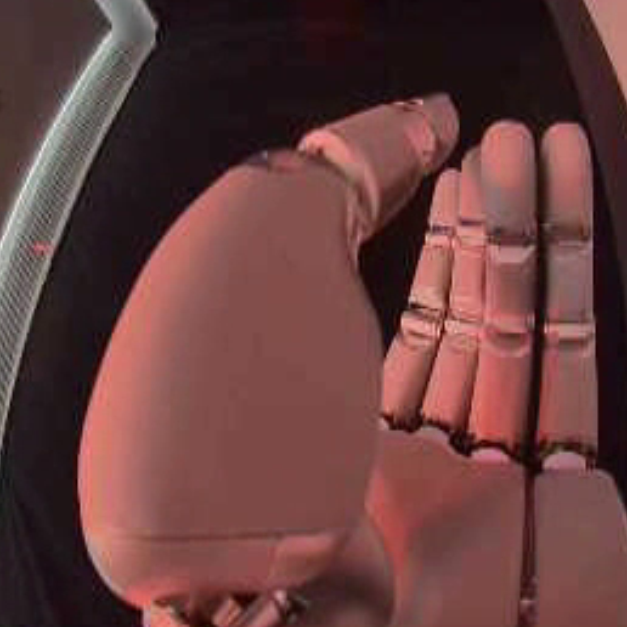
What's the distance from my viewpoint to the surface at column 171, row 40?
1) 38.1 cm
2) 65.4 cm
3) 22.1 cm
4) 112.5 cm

4) 112.5 cm

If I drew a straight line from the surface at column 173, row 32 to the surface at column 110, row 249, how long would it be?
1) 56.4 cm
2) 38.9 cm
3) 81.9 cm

3) 81.9 cm

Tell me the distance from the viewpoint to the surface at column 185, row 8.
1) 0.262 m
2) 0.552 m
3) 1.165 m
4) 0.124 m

3) 1.165 m

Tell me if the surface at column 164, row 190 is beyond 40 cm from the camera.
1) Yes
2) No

1) Yes

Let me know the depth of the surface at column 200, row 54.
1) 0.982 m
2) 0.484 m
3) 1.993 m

1) 0.982 m

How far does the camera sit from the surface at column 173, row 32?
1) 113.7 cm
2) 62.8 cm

1) 113.7 cm

